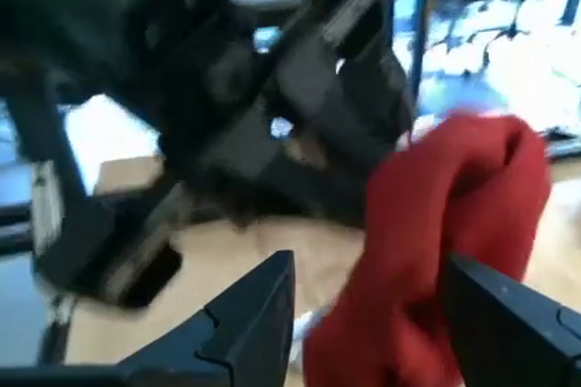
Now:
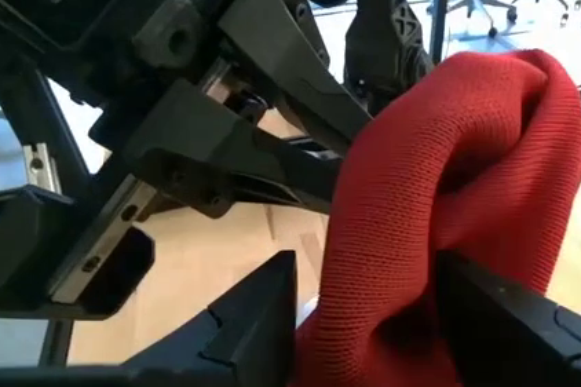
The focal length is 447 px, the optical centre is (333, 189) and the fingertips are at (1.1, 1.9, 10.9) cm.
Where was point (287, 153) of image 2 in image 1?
[313, 173]
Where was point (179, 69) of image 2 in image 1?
[232, 104]
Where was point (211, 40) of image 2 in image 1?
[257, 82]
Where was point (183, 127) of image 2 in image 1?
[237, 149]
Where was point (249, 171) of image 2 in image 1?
[286, 186]
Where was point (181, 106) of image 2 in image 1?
[235, 133]
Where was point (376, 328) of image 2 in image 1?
[400, 308]
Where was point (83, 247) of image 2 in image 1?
[132, 246]
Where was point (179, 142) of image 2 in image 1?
[233, 161]
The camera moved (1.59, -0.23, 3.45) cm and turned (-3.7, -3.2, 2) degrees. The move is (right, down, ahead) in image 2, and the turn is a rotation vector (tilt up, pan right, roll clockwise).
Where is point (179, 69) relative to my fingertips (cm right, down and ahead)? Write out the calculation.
Same point in image 1: (232, 104)
Lens distortion: small
Without the rotation = (232, 104) rotated by (3.7, 3.2, -2) degrees = (253, 78)
Shift in x = 253 - 179 = 74 px
Pixels from centre = 253 - 333 = -80 px
Depth = (focal length * move right - pixels from centre * move ahead) / shift = (447 * 1.59 - (-80) * 3.45) / 74 = (710.73 - (-276)) / 74 = 986.73 / 74 = 13.3 cm
Right of the camera = (x - centre x) * depth / focal length = (179 - 333) * 13.3 / 447 = -4.6 cm
Down from the camera = (y - centre y) * depth / focal length = (69 - 189) * 13.3 / 447 = -3.6 cm
From the fingertips = (right, down, depth) - fingertips = (-4.6, -3.6, 13.3) - (1.1, 1.9, 10.9) = (-5.7, -5.5, 2.4) cm
If I closed now, would that point be between the fingertips? no
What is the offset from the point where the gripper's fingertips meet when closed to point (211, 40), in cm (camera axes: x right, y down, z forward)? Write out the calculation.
Same point in image 1: (257, 82)
Lens distortion: small
Without the rotation = (257, 82) rotated by (3.7, 3.2, -2) degrees = (277, 54)
Shift in x = 277 - 211 = 66 px
Pixels from centre = 277 - 333 = -56 px
Depth = (focal length * move right - pixels from centre * move ahead) / shift = (447 * 1.59 - (-56) * 3.45) / 66 = (710.73 - (-193.2)) / 66 = 903.93 / 66 = 13.7 cm
Right of the camera = (x - centre x) * depth / focal length = (211 - 333) * 13.7 / 447 = -3.7 cm
Down from the camera = (y - centre y) * depth / focal length = (40 - 189) * 13.7 / 447 = -4.6 cm
From the fingertips = (right, down, depth) - fingertips = (-3.7, -4.6, 13.7) - (1.1, 1.9, 10.9) = (-4.8, -6.5, 2.8) cm
If I closed now, would that point be between the fingertips? no
